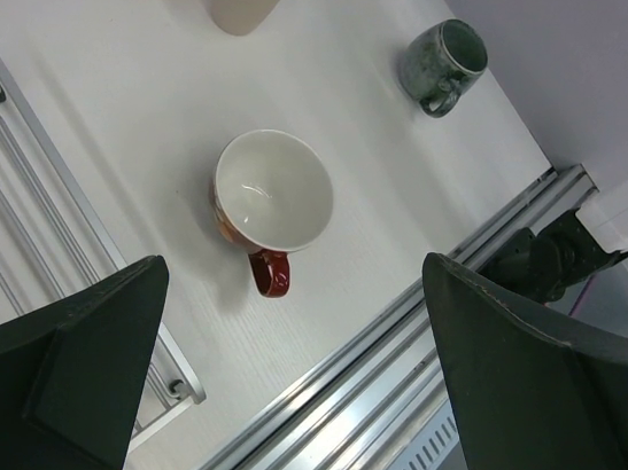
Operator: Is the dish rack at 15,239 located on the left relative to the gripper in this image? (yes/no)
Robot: Yes.
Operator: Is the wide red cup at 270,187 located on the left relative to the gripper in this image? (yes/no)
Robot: Yes.
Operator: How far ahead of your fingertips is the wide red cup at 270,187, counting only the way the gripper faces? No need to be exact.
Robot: Something like 23 cm.
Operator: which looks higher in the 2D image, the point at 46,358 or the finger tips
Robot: In the 2D image, the finger tips appear higher than the point at 46,358.
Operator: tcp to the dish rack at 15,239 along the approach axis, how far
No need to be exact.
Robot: Estimated 13 cm.
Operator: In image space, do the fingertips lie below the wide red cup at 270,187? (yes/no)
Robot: Yes.
